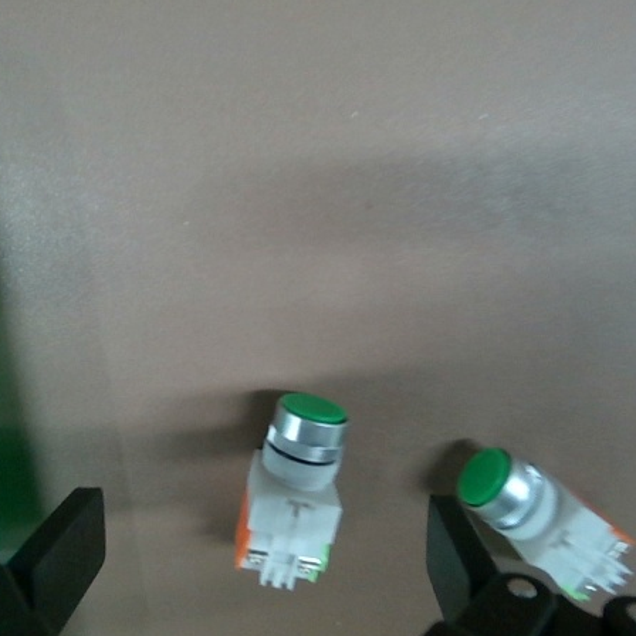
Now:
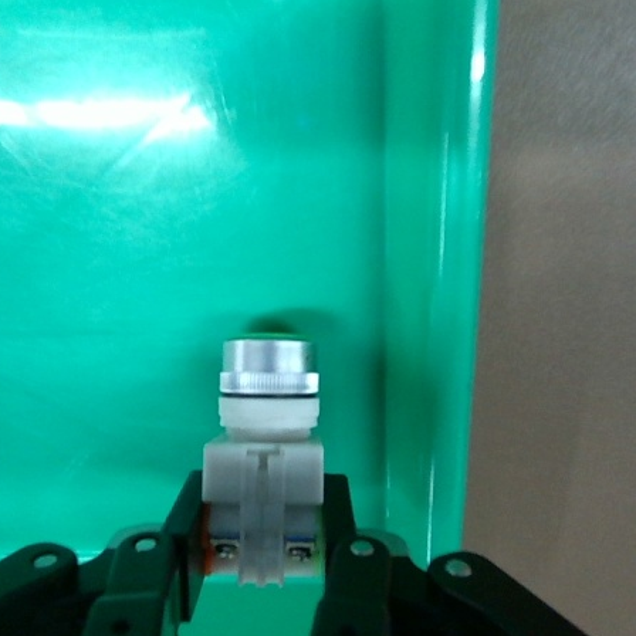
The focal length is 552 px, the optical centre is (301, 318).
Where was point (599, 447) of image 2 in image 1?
[150, 518]
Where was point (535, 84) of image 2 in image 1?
[14, 246]
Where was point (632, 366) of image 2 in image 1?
[152, 447]
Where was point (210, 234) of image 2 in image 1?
out of view
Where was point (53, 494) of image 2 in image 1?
out of view
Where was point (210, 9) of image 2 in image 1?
out of view
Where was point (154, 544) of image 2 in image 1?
on the gripper
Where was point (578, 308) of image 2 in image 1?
[95, 405]
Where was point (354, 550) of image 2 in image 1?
on the gripper
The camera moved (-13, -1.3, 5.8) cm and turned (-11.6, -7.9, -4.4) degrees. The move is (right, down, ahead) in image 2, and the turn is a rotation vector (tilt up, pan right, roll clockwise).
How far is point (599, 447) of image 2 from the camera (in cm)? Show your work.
In image 1: (150, 518)
Lens distortion: small
Without the rotation = (150, 518) rotated by (11.6, 7.9, 4.4) degrees = (225, 387)
Disparity in x = 225 - 599 = -374 px
Pixels from centre = 225 - 301 = -76 px
Depth = (focal length * move right - pixels from centre * move ahead) / disparity = (552 * (-13) - (-76) * 5.8) / (-374) = (-7176 - (-440.8)) / (-374) = -6735.2 / (-374) = 18.0 cm
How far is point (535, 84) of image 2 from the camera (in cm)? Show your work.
In image 1: (14, 246)
Lens distortion: small
Without the rotation = (14, 246) rotated by (11.6, 7.9, 4.4) degrees = (104, 116)
Disparity in x = 104 - 535 = -431 px
Pixels from centre = 104 - 301 = -197 px
Depth = (focal length * move right - pixels from centre * move ahead) / disparity = (552 * (-13) - (-197) * 5.8) / (-431) = (-7176 - (-1142.6)) / (-431) = -6033.4 / (-431) = 14.0 cm
